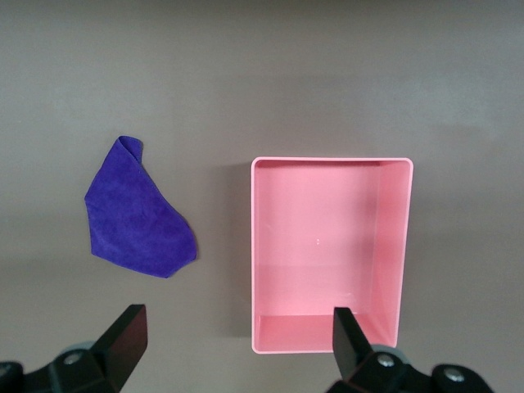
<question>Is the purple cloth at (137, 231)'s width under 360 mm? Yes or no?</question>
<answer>yes</answer>
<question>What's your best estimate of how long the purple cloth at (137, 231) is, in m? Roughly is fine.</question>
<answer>0.22 m</answer>
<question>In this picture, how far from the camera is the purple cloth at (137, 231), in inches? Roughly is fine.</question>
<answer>23 in</answer>
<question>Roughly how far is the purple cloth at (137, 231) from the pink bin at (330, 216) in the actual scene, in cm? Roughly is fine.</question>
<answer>35 cm</answer>
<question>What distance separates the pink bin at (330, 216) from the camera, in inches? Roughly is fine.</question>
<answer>23 in</answer>
